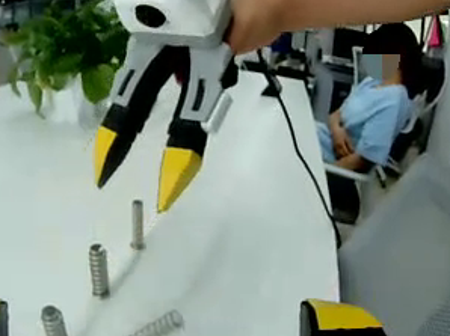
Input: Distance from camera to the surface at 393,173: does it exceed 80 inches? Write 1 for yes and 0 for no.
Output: 1
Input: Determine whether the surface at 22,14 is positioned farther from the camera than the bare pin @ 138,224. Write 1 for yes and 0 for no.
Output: 1
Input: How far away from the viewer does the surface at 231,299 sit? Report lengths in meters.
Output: The camera is 0.292 meters from the surface at 231,299.
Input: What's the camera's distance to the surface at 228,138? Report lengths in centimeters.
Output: It's roughly 71.6 centimeters from the lens.
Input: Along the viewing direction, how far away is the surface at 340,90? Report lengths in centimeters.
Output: Around 272.5 centimeters.
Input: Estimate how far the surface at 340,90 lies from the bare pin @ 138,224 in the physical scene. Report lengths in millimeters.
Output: About 2768 millimeters apart.
